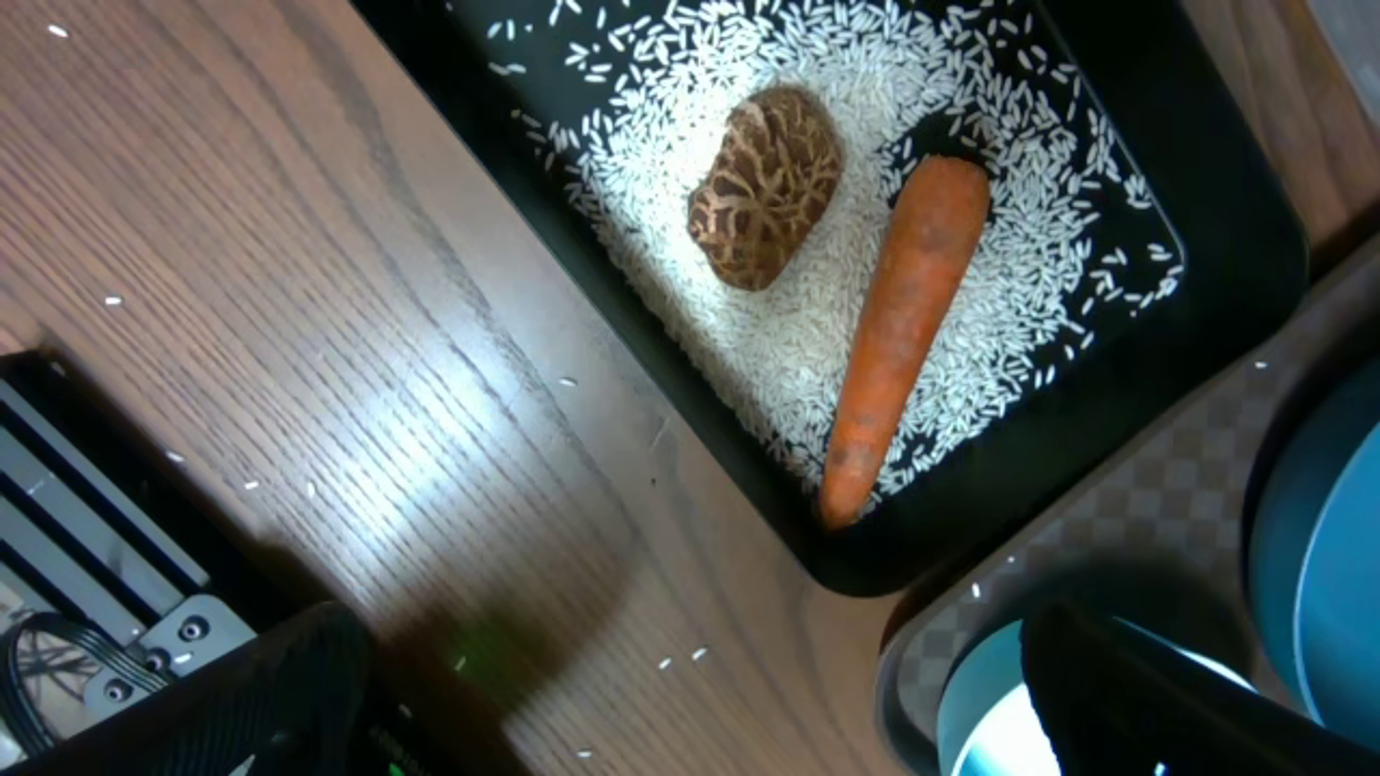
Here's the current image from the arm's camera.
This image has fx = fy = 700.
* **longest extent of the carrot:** 5.2 in
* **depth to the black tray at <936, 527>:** 9.9 in
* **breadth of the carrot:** 0.9 in
